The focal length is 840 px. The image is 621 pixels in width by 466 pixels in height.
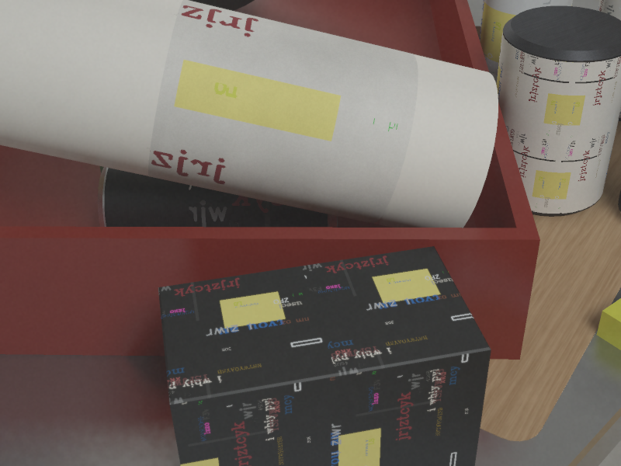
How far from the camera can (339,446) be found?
34.2 cm

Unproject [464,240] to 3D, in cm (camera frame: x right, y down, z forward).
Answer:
(7.0, 0.3, 38.1)

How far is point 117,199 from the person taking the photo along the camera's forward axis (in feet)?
1.53

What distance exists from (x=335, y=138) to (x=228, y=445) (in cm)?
14.4

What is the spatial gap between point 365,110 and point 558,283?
0.17 m

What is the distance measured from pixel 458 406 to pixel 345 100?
14.4 centimetres

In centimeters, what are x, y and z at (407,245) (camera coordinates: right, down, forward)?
(4.4, 0.6, 38.4)

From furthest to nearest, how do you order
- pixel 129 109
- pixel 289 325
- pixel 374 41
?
pixel 374 41 → pixel 129 109 → pixel 289 325

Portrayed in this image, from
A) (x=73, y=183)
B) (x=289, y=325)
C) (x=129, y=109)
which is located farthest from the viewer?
(x=73, y=183)

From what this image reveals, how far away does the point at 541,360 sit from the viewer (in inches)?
16.61

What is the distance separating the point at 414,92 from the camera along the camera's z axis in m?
0.39

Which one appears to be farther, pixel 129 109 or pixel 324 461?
pixel 129 109

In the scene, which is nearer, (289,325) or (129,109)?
(289,325)

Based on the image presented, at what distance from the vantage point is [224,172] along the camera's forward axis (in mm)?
395

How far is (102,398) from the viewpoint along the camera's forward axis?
40.9cm

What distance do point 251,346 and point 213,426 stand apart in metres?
0.03

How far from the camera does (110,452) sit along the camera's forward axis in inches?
15.05

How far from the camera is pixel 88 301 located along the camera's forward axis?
41.1 centimetres

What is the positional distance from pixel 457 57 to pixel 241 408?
0.36m

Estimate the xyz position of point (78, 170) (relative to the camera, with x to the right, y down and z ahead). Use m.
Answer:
(-0.158, -0.043, 0.574)

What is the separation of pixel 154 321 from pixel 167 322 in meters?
0.08

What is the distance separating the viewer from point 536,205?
0.52 m

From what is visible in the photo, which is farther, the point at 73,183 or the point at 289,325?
the point at 73,183
